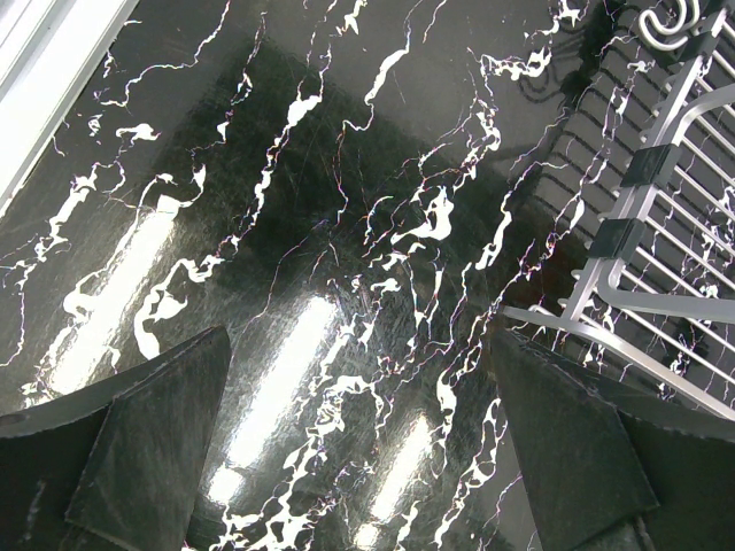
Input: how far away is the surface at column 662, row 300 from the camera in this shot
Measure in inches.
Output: Approx. 9.6 in.
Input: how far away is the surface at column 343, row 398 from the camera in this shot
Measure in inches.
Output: Approx. 13.0 in.
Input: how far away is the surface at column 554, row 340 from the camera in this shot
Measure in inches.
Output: Approx. 15.0 in.
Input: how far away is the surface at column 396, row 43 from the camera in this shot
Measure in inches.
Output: Approx. 12.4 in.
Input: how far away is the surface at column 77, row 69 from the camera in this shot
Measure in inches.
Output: Approx. 10.2 in.
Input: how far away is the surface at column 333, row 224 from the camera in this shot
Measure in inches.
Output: Approx. 12.4 in.
